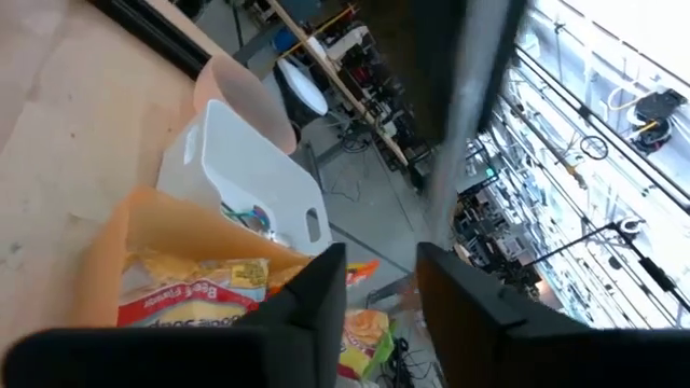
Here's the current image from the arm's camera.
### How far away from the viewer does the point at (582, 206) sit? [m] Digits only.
4.1

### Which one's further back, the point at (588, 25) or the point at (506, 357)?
point at (588, 25)

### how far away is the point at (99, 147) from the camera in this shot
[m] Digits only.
0.3

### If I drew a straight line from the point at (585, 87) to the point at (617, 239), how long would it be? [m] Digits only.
1.7

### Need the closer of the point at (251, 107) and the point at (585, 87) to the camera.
point at (251, 107)

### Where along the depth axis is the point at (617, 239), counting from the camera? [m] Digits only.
3.7

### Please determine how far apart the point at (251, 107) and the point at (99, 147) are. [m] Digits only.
0.3

